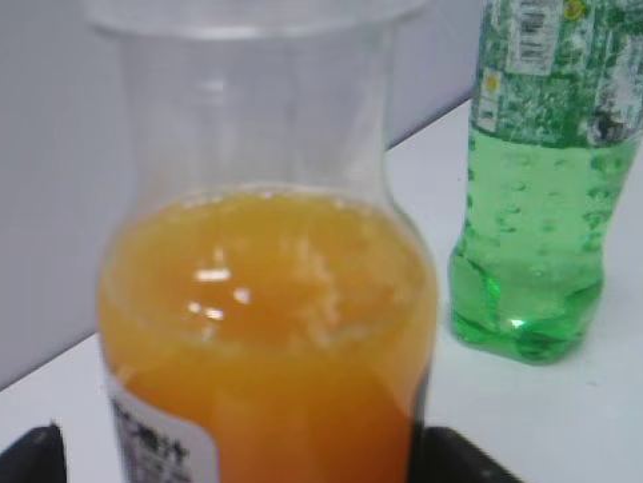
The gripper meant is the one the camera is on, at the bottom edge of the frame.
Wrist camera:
how far ahead along the gripper direction is the green soda bottle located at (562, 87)
(Unit: inches) Round it.
~5 inches.
Must the end effector translate rightward to align with the green soda bottle? Yes or no?
Yes.
